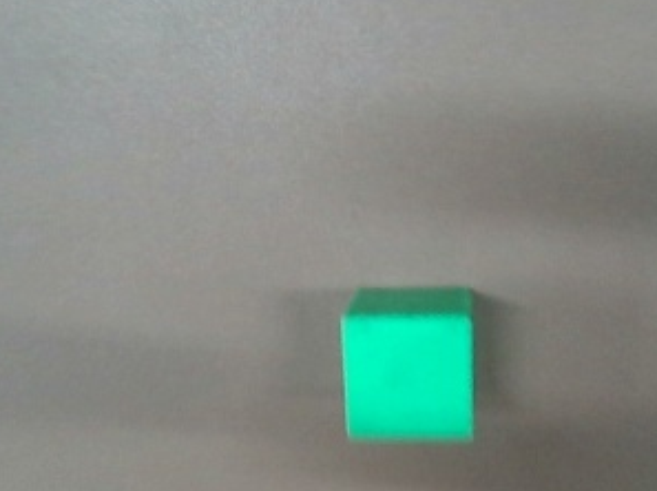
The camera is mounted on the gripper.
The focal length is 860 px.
How far back from the lens is pixel [133, 100]? A rough figure will do. Answer in a sentence. -> It's 24 centimeters away.
Out of pixel [629, 49] and pixel [240, 363], which is closer in? Answer in a sentence. -> That would be pixel [629, 49].
Depth of pixel [330, 332] from the viewer? A rough figure will do. Answer in a sentence. -> It's roughly 24 centimeters from the lens.
Along the viewing direction, how far away is pixel [47, 175]? A rough figure will do. Answer in a sentence. -> The camera is 25 centimeters from pixel [47, 175].
Find the distance between pixel [576, 5] and the camera. A rough figure will do. Answer in a sentence. -> The camera is 21 centimeters from pixel [576, 5].
For the log: distance between pixel [576, 5] and pixel [47, 175]? A rough figure will do. Answer in a sentence. -> That's roughly 15 centimeters.
Would pixel [317, 175] be more than 40 centimeters from the camera in this shot? -> Nope
